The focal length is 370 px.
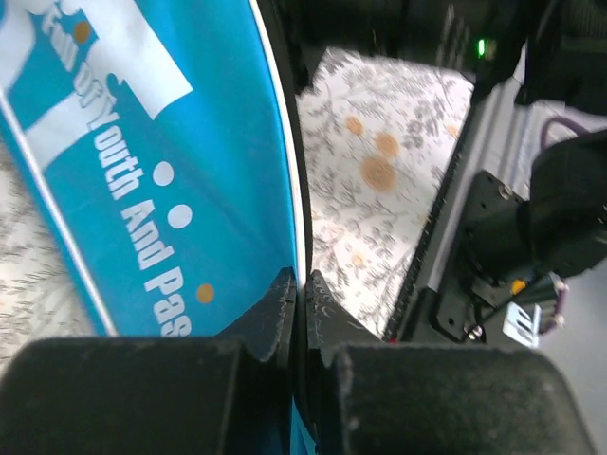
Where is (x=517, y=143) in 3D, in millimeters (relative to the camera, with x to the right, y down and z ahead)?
(270, -111, 466)

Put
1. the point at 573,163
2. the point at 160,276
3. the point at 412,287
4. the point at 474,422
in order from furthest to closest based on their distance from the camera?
the point at 412,287 → the point at 573,163 → the point at 160,276 → the point at 474,422

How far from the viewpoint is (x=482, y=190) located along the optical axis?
393mm

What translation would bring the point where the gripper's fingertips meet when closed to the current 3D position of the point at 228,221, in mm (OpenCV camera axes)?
(-31, -23, 10)

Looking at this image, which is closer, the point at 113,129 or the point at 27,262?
the point at 113,129

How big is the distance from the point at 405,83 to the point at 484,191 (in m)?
0.154

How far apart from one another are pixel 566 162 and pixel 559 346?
20.2 cm

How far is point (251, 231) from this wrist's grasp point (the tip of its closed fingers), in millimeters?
28

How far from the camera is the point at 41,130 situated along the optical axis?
21.7 centimetres

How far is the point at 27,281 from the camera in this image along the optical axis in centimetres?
21.9

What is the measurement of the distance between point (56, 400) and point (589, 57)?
205 millimetres

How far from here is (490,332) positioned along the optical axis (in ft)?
1.080

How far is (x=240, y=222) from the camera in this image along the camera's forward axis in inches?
6.12

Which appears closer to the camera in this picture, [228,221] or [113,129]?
[228,221]

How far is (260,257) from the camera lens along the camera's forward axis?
0.494 ft

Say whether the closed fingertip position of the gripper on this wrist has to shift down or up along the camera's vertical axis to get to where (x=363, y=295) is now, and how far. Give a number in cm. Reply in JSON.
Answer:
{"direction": "down", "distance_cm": 3.3}

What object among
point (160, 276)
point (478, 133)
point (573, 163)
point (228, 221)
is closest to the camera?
point (228, 221)

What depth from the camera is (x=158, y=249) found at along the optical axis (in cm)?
18.2

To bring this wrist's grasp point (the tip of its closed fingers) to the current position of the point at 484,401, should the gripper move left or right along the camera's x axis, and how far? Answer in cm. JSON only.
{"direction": "right", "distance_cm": 1.7}

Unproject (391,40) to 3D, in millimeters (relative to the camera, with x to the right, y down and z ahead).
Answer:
(44, -98, 188)

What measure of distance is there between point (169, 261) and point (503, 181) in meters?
0.393

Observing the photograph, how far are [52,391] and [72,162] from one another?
21.7 cm

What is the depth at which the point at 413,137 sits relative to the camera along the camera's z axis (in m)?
0.398

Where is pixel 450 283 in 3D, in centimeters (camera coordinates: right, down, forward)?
(13.0, 4.7, 33.0)

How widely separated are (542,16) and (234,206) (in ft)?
0.546

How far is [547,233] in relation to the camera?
0.873 ft

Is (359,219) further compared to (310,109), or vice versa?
(310,109)
